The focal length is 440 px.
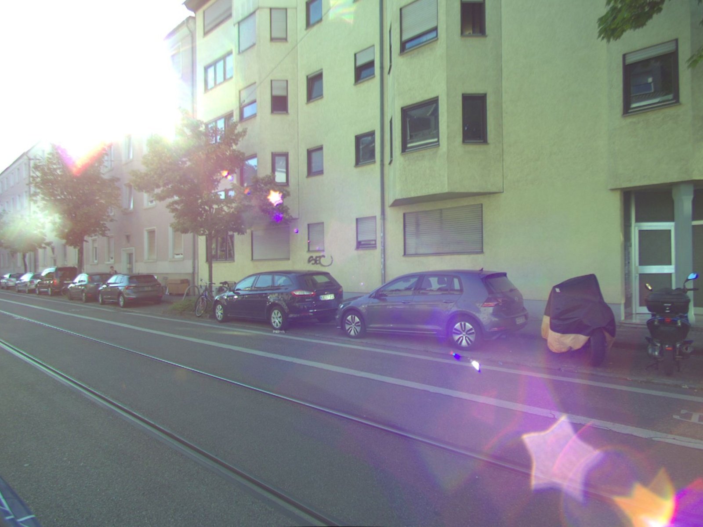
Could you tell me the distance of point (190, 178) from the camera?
15987 mm

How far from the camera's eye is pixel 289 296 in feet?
35.4

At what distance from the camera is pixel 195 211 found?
15.4 metres

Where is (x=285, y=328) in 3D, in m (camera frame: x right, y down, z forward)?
(-1.67, 1.58, 10.98)

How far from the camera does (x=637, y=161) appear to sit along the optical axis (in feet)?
30.2

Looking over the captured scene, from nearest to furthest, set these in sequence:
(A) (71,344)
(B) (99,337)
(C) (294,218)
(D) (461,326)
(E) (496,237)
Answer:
(D) (461,326) < (A) (71,344) < (B) (99,337) < (E) (496,237) < (C) (294,218)

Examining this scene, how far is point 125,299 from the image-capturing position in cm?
1864

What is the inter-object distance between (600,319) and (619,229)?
160 inches

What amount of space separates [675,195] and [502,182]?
3.57 m

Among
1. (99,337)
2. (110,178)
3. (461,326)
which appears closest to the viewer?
(461,326)

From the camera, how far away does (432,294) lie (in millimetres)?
8499

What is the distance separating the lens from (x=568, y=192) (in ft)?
33.7

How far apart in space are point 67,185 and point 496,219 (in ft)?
79.9

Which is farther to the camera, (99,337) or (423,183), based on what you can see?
(423,183)

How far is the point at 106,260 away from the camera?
1200 inches

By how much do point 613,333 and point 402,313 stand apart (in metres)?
3.68

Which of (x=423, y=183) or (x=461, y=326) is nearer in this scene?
(x=461, y=326)

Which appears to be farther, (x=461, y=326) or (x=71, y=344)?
(x=71, y=344)

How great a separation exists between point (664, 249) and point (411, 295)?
22.8 feet

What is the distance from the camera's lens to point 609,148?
954 cm

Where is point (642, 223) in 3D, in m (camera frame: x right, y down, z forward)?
(7.11, -0.95, 10.95)

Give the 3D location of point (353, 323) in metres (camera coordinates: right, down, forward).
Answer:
(0.04, 1.31, 9.76)

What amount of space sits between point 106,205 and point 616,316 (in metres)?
32.4
